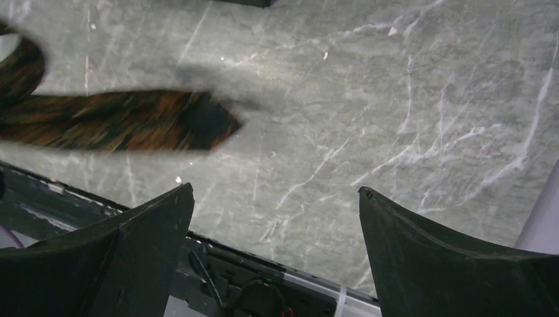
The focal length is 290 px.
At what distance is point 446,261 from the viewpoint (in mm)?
67

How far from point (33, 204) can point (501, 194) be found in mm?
712

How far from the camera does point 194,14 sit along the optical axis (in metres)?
0.357

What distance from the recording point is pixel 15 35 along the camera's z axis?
435 mm

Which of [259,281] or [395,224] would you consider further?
[259,281]

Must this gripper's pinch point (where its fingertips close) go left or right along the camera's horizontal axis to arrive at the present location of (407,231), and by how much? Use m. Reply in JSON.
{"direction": "right", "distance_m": 0.044}

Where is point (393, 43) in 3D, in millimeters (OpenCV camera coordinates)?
(118, -122, 308)

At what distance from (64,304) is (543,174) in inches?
15.67

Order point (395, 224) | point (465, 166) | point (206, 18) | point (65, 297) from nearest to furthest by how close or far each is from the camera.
point (65, 297)
point (395, 224)
point (465, 166)
point (206, 18)

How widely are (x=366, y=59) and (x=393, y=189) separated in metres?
0.154

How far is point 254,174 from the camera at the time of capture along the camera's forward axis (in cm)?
38.2

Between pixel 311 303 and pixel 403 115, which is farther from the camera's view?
pixel 311 303

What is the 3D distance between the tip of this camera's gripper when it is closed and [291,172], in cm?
21.9

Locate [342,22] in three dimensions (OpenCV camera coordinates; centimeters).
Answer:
(6.4, -14.9, 31.6)

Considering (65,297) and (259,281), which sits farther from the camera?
(259,281)

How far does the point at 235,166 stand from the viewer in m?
0.387

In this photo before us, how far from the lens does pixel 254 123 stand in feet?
1.204

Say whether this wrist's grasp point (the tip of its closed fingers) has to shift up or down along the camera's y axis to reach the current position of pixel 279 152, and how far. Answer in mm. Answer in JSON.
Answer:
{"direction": "up", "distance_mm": 24}

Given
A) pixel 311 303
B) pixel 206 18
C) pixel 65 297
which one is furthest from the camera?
pixel 311 303

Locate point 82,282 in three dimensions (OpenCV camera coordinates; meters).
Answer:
(-0.050, 0.031, 0.069)

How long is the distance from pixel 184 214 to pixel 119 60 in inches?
14.08

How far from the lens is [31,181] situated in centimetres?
49.1

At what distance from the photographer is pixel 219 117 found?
37.4cm

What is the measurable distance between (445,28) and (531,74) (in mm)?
95

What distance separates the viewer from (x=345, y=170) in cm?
35.0

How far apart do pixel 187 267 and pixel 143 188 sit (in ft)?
0.452

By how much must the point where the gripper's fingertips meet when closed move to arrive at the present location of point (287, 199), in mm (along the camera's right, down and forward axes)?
(10, 37, 229)
